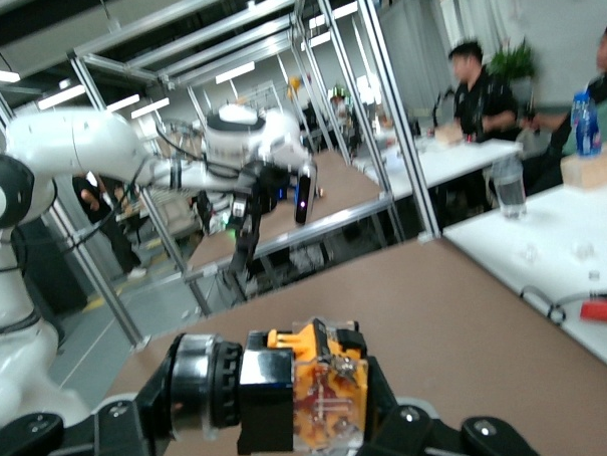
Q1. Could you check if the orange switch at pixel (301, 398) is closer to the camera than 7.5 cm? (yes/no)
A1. No

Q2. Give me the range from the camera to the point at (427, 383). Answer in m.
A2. 0.772 m

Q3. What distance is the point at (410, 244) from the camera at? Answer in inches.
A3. 54.4 in

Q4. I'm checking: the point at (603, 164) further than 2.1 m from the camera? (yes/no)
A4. No

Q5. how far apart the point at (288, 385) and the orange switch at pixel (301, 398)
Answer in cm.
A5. 0.8 cm

